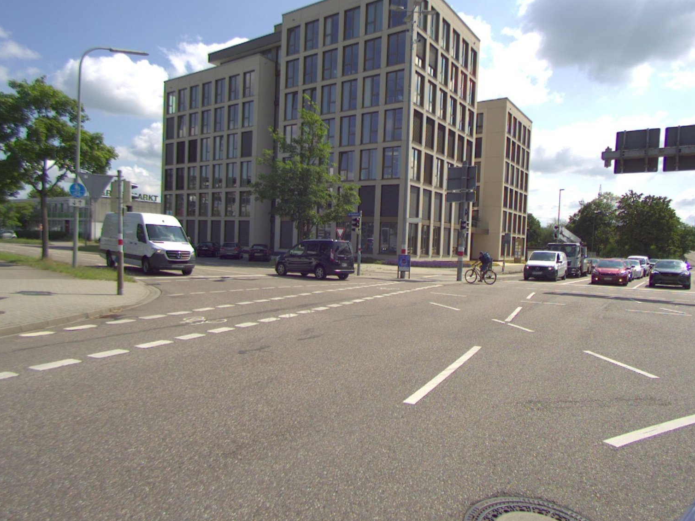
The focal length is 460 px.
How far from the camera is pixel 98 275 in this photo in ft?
54.1

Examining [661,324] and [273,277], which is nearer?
[661,324]

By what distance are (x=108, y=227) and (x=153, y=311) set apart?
1485cm

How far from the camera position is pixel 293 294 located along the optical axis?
44.6 ft

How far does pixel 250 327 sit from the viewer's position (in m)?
8.24

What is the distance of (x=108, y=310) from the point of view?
31.7 ft

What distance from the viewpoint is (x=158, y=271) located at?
70.5ft

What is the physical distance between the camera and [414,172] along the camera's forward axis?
44.3m

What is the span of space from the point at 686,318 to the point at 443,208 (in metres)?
39.3

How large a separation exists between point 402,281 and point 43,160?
16210mm

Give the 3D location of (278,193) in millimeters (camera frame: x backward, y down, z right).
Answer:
(-32381, -4550, -4846)

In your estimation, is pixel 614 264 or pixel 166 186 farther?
pixel 166 186

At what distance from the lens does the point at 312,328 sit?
8.17m

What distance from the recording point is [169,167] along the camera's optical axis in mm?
65024

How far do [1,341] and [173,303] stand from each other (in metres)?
4.60

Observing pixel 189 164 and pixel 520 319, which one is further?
pixel 189 164

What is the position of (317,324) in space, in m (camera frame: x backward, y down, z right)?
(-8.64, 1.16, -0.57)

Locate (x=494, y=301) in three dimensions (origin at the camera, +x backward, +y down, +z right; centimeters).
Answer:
(-1358, 117, 439)

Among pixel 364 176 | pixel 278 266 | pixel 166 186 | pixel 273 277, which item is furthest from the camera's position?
pixel 166 186

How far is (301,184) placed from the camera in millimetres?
33428

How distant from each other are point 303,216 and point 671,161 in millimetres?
21857

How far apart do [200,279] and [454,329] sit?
41.2 feet

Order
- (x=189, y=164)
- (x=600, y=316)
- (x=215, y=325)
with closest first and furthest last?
(x=215, y=325) → (x=600, y=316) → (x=189, y=164)
